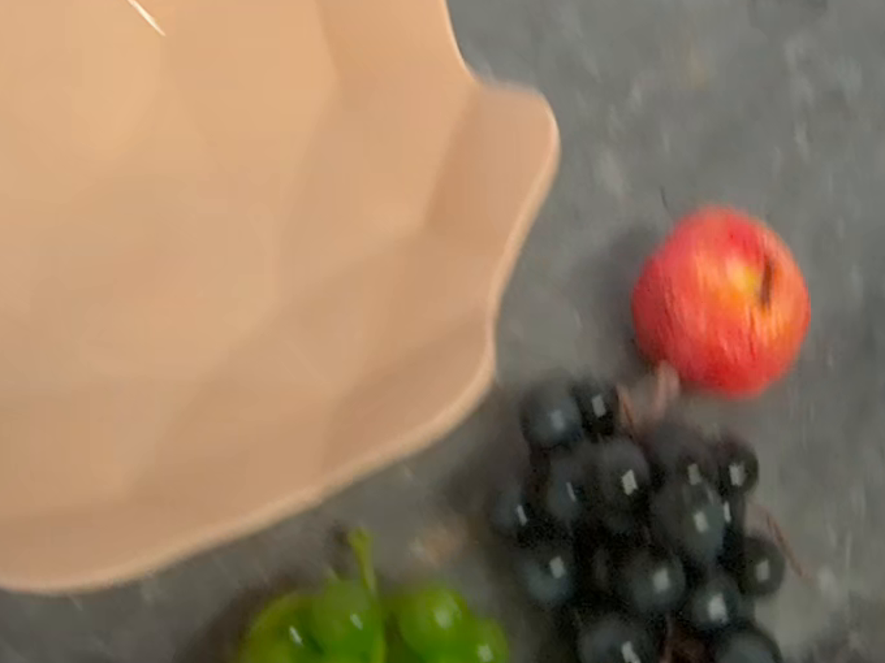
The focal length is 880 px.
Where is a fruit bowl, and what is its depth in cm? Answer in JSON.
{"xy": [76, 243], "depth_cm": 30.4}
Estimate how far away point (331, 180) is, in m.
0.318
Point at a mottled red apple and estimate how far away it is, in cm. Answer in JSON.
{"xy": [717, 291], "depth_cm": 28.1}
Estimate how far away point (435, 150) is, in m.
0.302
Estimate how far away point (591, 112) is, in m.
0.378
